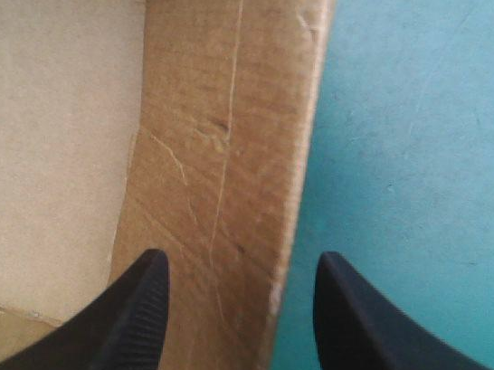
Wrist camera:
Question: Lateral offset direction of the box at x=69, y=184 relative to the TCP: left or right?
Answer: left

Question: Does the TCP fall short of the box after 13 centimetres along its heading? (yes/no)
Answer: no

